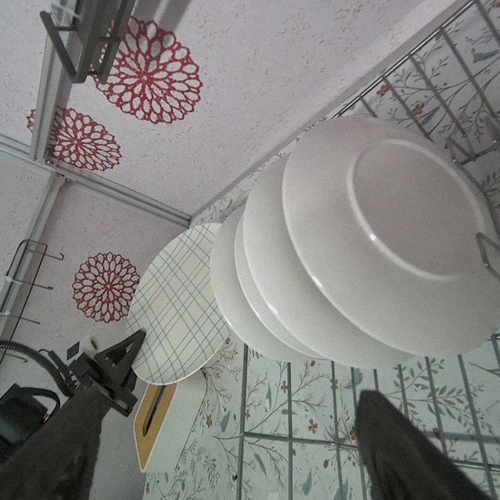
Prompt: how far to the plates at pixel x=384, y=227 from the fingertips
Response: 17.0 cm

